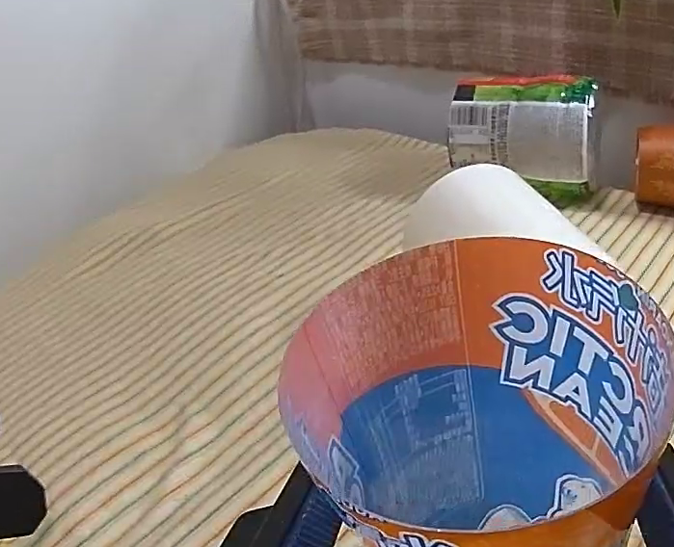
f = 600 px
What distance separates the striped tablecloth near x=136, y=317 from the camera?
(A) 11.8 centimetres
(B) 7.0 centimetres
(C) 20.0 centimetres
(D) 33.7 centimetres
D

What distance separates the green-labelled cup near x=526, y=129 from the camera?
(A) 35.1 centimetres
(B) 21.7 centimetres
A

What distance separates point x=395, y=272 from the camera?
(A) 16.7 centimetres
(B) 11.6 centimetres
(C) 5.6 centimetres
(D) 8.0 centimetres
B

What distance separates point x=428, y=334 from the camera?
(A) 11.9 centimetres
(B) 7.9 centimetres
A

What distance separates point x=245, y=88 from the camera?
(A) 42.0 centimetres
(B) 59.6 centimetres
B

